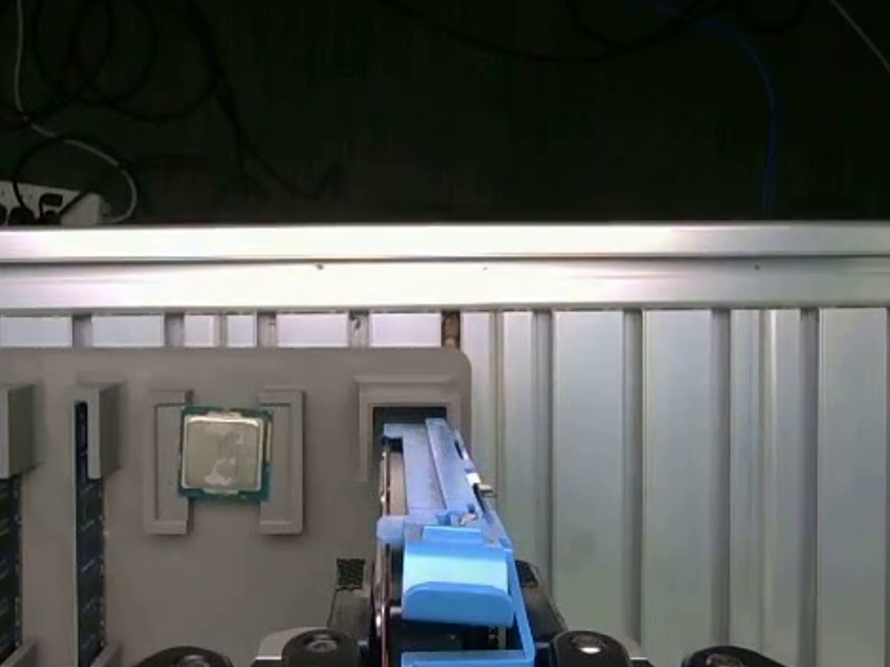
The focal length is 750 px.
Input: Can you estimate how wide the processor chip actually is? Reply in plain English.
Output: Just about 36mm.
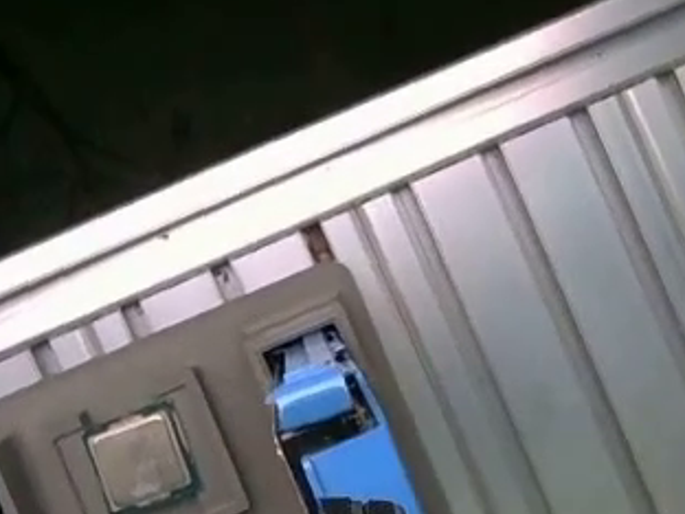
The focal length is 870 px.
Input: Can you estimate how wide the square silver chip actually is? Reply in plain English.
Output: Just about 34mm.
